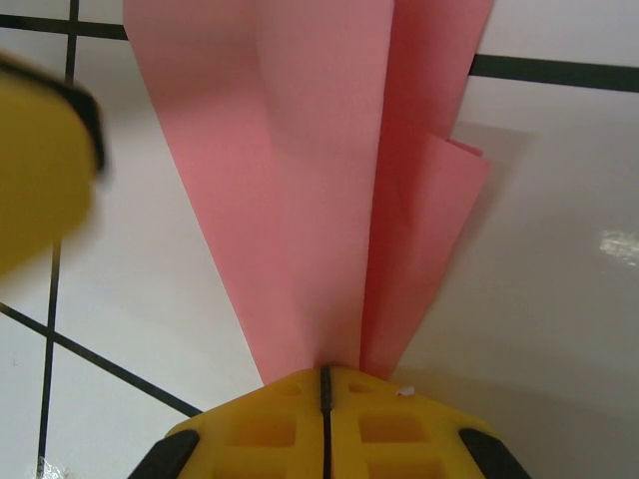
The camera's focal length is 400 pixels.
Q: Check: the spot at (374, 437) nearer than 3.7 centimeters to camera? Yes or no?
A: no
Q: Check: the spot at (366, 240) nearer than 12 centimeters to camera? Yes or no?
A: yes
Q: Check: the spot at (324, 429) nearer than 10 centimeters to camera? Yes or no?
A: yes
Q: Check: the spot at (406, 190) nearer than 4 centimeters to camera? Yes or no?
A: no
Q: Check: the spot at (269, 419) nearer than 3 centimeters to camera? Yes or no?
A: no
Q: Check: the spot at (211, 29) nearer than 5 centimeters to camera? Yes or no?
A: no
